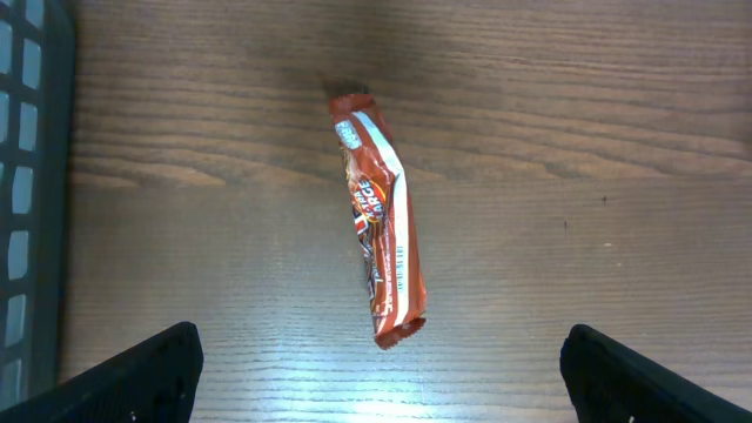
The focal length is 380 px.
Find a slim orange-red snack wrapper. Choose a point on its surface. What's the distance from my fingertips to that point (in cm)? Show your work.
Where the fingertips would meet: pixel (376, 347), depth ≈ 9.5 cm
Slim orange-red snack wrapper: pixel (374, 172), depth ≈ 25.6 cm
Forward = object depth - fingertip depth = 25.6 - 9.5 = 16.1 cm
Right of the fingertips ≈ -0.3 cm
Down from the fingertips ≈ -6.1 cm
Straight-line distance = √(forward² + right² + down²) = √(16.1² + (-0.3)² + (-6.1)²) = 17.2 cm
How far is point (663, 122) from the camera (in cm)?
30.8
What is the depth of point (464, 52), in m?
0.294
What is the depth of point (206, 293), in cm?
27.0
